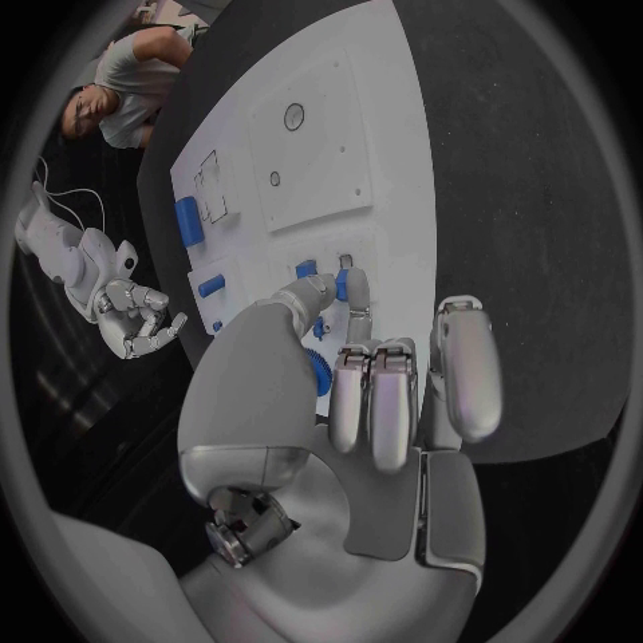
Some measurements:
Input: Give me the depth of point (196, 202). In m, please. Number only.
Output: 0.212
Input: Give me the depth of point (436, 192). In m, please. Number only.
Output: 0.113
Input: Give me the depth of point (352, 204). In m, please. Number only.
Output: 0.133
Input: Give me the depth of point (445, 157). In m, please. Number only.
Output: 0.099
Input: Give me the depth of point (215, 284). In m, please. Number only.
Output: 0.214
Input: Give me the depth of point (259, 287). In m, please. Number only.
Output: 0.221
